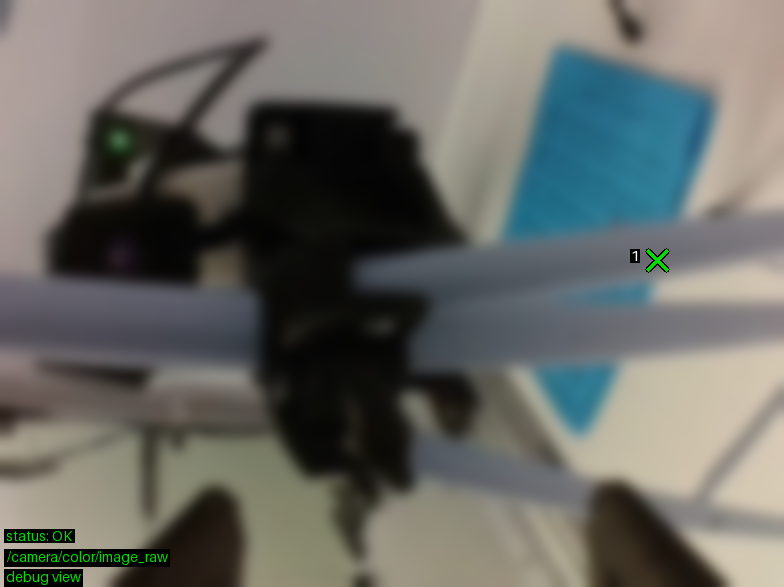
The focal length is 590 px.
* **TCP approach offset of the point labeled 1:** 6.3 cm.
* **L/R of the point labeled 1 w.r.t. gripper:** Right.
